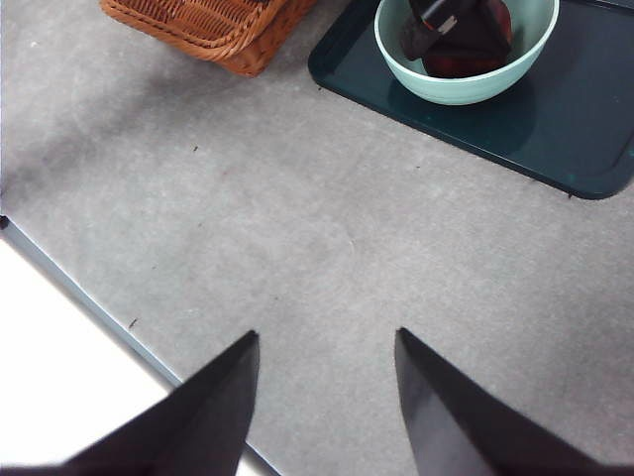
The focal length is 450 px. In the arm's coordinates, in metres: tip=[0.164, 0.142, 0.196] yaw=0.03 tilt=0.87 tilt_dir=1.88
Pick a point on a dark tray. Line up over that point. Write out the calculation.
Dark tray: pixel (560, 128)
Going straight down, the gripper lands at: (411, 407)
Error right in the picture ≈ 0.117 m
Error up in the picture ≈ 0.180 m
Picture right, in the arm's axes = (cos(yaw), sin(yaw)) = (cos(0.03), sin(0.03)) = (1.000, 0.030)
Picture up, in the arm's axes = (-sin(yaw), cos(yaw)) = (-0.030, 1.000)
Move = error right * picture right + error up * picture up = 0.117 * (1.000, 0.030) + 0.180 * (-0.030, 1.000) = (0.112, 0.184) m
Target = tip + move = (0.164, 0.142) + (0.112, 0.184) = (0.276, 0.326) m
Distance to move = sqrt(0.112^2 + 0.184^2) = 0.215 m
Lined up before the move (within 0.02 m)? 0.215 >= 0.02, so no
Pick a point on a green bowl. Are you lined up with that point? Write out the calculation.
Green bowl: pixel (533, 17)
Going straight down, the gripper lands at: (411, 407)
Error right in the picture ≈ 0.108 m
Error up in the picture ≈ 0.248 m
Picture right, in the arm's axes = (cos(yaw), sin(yaw)) = (cos(0.03), sin(0.03)) = (1.000, 0.030)
Picture up, in the arm's axes = (-sin(yaw), cos(yaw)) = (-0.030, 1.000)
Move = error right * picture right + error up * picture up = 0.108 * (1.000, 0.030) + 0.248 * (-0.030, 1.000) = (0.101, 0.251) m
Target = tip + move = (0.164, 0.142) + (0.101, 0.251) = (0.265, 0.393) m
Distance to move = sqrt(0.101^2 + 0.251^2) = 0.271 m
Lined up (within 0.02 m)? 0.271 >= 0.02, so no
